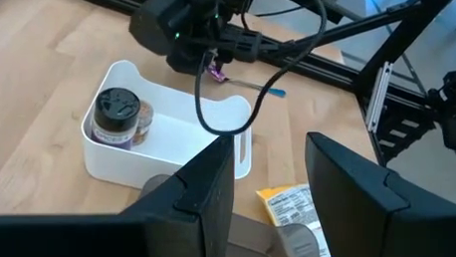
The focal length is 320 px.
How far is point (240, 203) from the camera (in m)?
0.436
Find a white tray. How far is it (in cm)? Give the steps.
Position in the image: (176, 139)
Edges: (119, 183), (169, 88)
Apparent span = sqrt((169 - 119)^2 + (183 - 88)^2) = 107 px
Physical span ≈ 14.1 cm
Distance from the camera = focal length * physical span / apparent span = 320 * 14.1 / 107 = 42.2 cm
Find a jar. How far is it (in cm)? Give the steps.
Position in the image: (116, 110)
Edges: (110, 145), (120, 88)
Apparent span = sqrt((120 - 110)^2 + (145 - 88)^2) = 58 px
Physical span ≈ 6.1 cm
Distance from the camera = focal length * physical span / apparent span = 320 * 6.1 / 58 = 33.7 cm
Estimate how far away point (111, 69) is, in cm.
40.2
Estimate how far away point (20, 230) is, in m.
0.035
